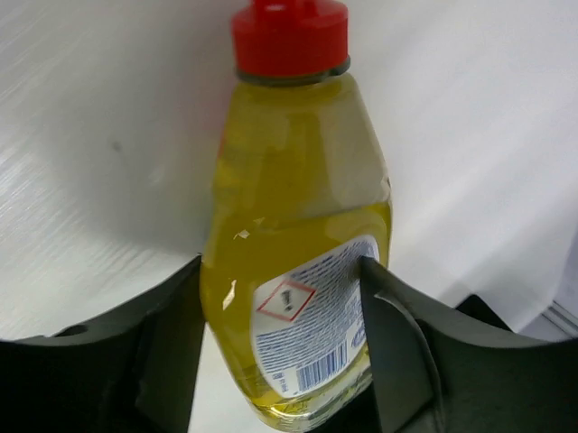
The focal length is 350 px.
**Which of the surface at (433,419) and the surface at (199,60) is the camera farther from?
A) the surface at (199,60) B) the surface at (433,419)**
A)

**Which of the two, the surface at (200,345) or the surface at (61,70), is further from the camera?
A) the surface at (61,70) B) the surface at (200,345)**
B)

**What's the camera's distance to the red cap at (289,36)?
A) 5.8 in B) 8.5 in C) 12.5 in D) 4.0 in**
D)

**Is it the surface at (483,177) or the surface at (143,124) that's closer to the camera?
A) the surface at (143,124) B) the surface at (483,177)**
A)

